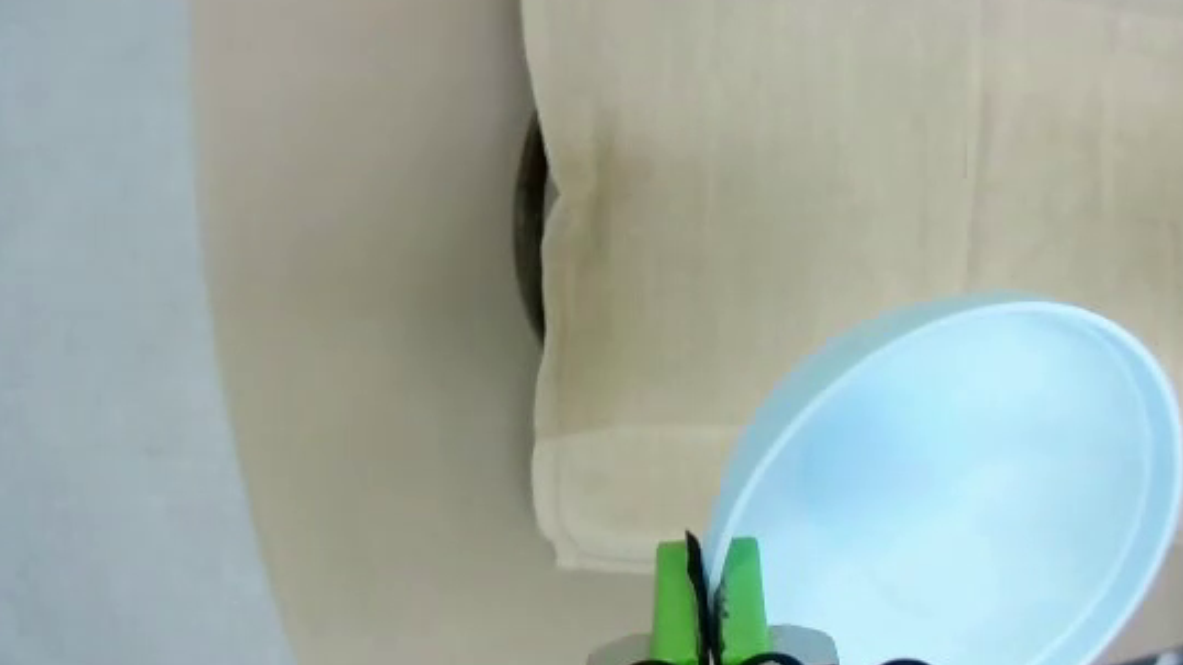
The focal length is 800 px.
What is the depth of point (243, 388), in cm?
35.0
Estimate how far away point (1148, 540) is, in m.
0.156
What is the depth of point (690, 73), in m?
0.324
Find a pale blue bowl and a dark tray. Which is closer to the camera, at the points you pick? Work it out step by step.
Pale blue bowl: at (972, 494), depth ≈ 16.1 cm
Dark tray: at (527, 227), depth ≈ 30.6 cm
Comparison: 16.1 < 30.6
Closer to the camera: pale blue bowl
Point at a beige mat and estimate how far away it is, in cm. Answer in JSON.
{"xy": [906, 131], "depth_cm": 33.7}
